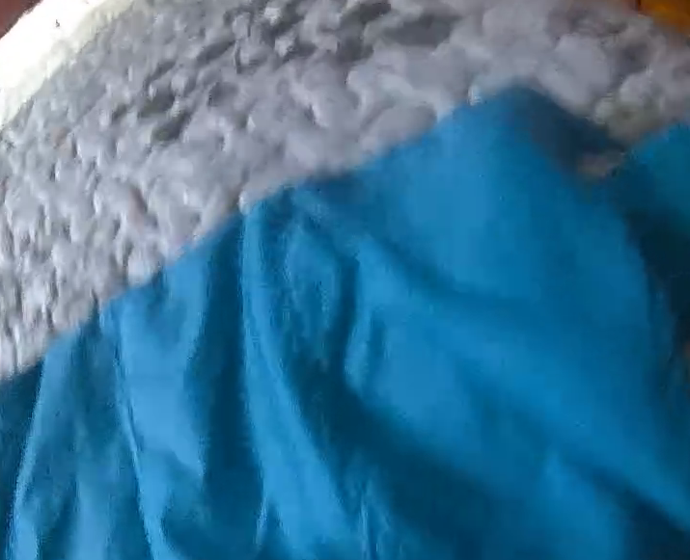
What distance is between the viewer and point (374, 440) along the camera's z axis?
11.2 cm

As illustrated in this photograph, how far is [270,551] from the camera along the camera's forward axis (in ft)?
0.38

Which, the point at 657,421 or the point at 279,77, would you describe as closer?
the point at 657,421

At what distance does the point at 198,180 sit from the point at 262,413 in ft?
0.32

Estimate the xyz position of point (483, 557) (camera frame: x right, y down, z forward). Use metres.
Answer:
(0.024, 0.049, 0.096)

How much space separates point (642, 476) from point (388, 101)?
141 millimetres

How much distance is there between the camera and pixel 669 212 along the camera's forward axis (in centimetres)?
9.7

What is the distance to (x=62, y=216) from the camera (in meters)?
0.24

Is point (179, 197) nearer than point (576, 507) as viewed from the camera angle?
No

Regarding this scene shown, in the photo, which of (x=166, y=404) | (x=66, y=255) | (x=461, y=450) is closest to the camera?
(x=461, y=450)

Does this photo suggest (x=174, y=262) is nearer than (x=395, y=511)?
No

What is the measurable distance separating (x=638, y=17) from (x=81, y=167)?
0.23 meters

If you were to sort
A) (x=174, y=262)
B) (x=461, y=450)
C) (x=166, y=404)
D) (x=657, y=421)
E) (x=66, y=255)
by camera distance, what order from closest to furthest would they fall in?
(x=657, y=421), (x=461, y=450), (x=166, y=404), (x=174, y=262), (x=66, y=255)

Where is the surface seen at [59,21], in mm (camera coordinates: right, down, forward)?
(-1060, -968, 1839)

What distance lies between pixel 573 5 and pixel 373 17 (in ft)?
0.26

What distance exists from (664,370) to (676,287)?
2.0cm

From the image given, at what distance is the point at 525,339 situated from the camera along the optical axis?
0.10 meters

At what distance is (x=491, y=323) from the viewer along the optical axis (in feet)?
0.34

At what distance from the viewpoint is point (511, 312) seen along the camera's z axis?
0.334 ft

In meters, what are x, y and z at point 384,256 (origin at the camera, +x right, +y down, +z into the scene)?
(0.008, -0.005, 0.123)

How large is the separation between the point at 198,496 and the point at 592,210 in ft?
0.34

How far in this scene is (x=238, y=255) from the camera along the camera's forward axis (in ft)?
0.50

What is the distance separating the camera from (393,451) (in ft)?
0.36
